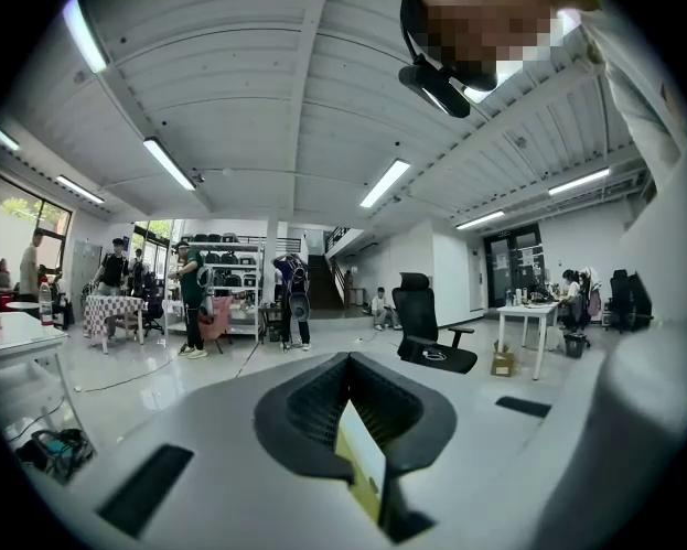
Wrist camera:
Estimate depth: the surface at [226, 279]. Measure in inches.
112.8 in, roughly.
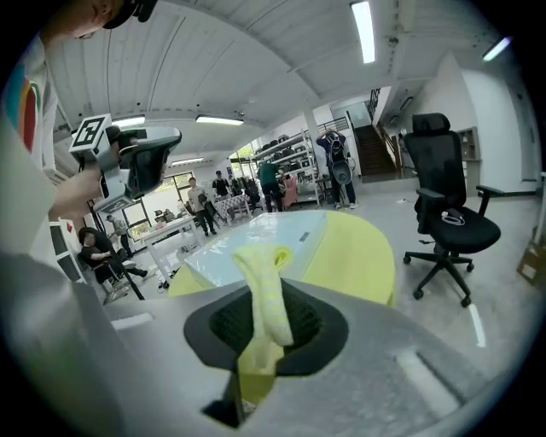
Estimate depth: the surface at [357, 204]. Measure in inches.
92.6 in, roughly.
